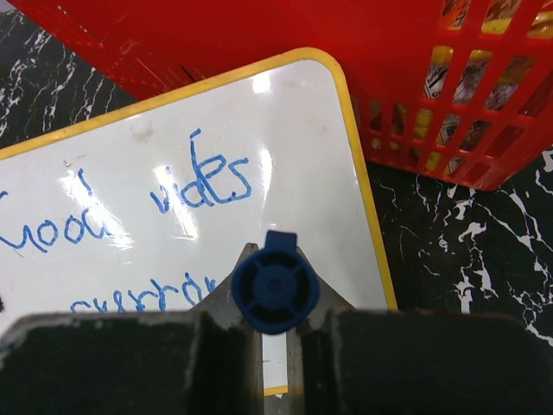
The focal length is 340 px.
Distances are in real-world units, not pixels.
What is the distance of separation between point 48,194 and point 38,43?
1.569 ft

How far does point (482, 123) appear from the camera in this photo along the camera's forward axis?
182 mm

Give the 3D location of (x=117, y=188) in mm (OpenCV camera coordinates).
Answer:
(-99, -14, 204)

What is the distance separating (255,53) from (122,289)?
17.4cm

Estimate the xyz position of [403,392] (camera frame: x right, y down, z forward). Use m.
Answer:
(0.011, 0.016, 0.030)

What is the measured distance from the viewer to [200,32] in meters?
0.203

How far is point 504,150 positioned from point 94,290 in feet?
0.895

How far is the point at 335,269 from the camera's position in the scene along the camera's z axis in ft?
0.670

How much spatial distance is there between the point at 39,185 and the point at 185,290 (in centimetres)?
11.2

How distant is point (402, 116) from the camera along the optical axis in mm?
209

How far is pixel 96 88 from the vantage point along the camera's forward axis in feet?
1.488

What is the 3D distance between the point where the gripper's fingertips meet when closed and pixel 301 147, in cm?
6.6

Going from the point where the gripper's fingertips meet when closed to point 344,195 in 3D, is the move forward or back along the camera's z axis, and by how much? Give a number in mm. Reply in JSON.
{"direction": "forward", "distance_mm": 41}

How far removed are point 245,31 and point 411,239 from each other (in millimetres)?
194

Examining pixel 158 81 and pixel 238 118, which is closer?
pixel 238 118

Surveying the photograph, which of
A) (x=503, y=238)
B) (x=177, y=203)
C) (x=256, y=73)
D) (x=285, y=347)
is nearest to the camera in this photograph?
(x=256, y=73)

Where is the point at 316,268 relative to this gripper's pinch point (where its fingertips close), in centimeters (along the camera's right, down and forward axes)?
(2.4, 1.5, 5.6)

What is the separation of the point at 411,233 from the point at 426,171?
50 millimetres

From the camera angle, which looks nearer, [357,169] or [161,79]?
[357,169]

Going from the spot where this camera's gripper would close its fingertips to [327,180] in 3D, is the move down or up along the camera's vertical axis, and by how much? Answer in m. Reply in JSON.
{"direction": "up", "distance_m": 0.037}

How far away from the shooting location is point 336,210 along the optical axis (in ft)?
0.635

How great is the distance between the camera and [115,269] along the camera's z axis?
221mm

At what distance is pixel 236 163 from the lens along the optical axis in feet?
0.628

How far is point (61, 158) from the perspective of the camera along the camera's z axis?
0.201 meters

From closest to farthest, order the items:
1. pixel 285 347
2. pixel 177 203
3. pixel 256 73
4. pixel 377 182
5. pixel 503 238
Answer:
pixel 256 73 → pixel 177 203 → pixel 285 347 → pixel 503 238 → pixel 377 182

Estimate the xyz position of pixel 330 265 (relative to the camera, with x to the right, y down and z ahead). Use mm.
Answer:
(30, 33, 204)
